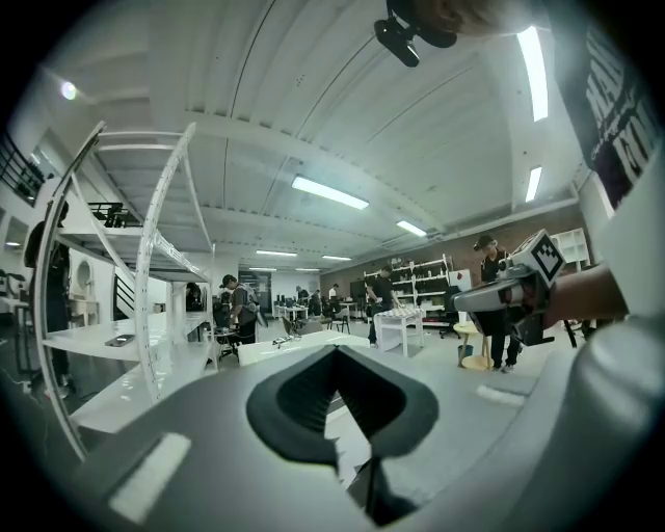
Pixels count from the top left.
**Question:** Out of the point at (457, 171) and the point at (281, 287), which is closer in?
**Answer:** The point at (457, 171)

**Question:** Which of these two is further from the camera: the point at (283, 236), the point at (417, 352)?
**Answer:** The point at (283, 236)

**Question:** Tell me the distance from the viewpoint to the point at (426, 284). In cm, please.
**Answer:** About 407 centimetres

